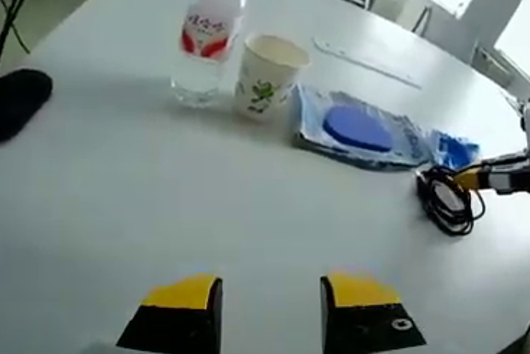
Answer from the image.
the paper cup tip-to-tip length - 94 millimetres
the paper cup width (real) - 57 millimetres
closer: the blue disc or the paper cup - the paper cup
